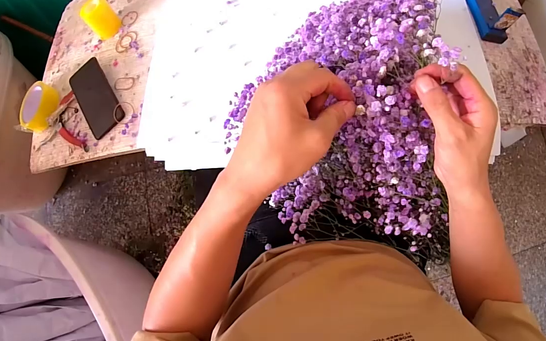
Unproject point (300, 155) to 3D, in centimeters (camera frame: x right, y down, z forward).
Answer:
(2.1, -1.2, 23.9)

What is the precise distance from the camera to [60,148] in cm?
52.9

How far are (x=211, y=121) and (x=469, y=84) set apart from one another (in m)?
0.38

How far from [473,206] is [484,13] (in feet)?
1.68

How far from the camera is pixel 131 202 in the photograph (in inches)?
45.13

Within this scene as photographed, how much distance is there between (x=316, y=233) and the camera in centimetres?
38.3

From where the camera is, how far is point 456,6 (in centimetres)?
52.2

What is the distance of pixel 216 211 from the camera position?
10.18 inches

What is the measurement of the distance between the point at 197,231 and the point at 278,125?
0.394 ft

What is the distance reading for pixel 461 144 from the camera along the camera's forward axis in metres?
0.23

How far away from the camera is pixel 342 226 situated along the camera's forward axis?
39.0 centimetres

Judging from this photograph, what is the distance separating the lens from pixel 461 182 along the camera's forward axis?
0.25m

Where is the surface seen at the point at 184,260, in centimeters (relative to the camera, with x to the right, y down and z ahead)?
(-8.7, 8.4, 27.7)

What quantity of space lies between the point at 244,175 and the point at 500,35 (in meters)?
0.63

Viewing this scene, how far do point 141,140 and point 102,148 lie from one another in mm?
93

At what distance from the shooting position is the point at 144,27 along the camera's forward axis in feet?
1.84

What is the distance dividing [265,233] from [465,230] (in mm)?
258

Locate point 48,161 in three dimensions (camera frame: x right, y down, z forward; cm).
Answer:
(-49.1, -3.2, 53.1)
